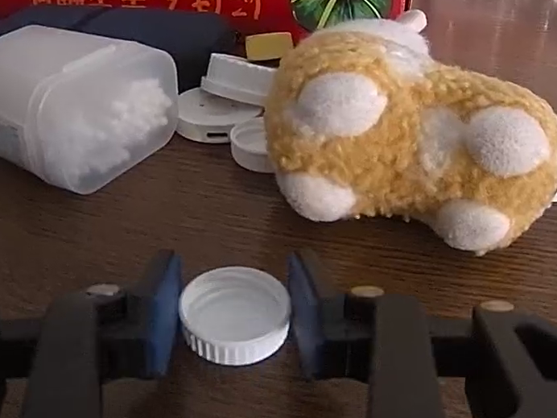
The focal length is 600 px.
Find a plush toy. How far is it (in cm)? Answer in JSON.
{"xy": [374, 128], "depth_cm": 17.4}
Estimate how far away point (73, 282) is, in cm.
17.6
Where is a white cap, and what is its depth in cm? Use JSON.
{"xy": [235, 313], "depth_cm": 14.4}
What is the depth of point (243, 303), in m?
0.145
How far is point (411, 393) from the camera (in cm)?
6.6
